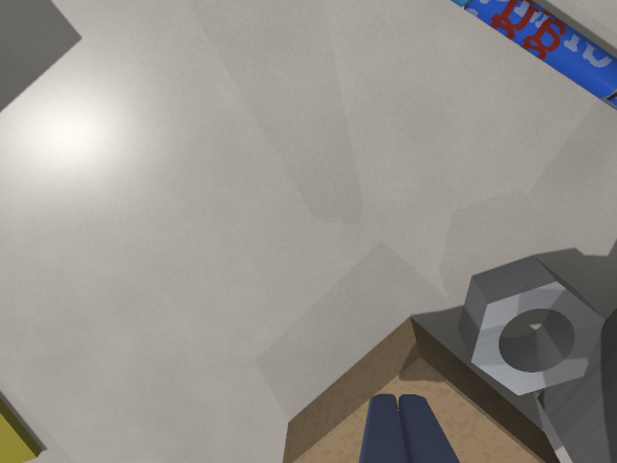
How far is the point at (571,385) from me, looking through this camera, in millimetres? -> 142
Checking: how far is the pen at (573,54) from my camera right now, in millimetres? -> 108
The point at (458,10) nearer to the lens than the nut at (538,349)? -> yes
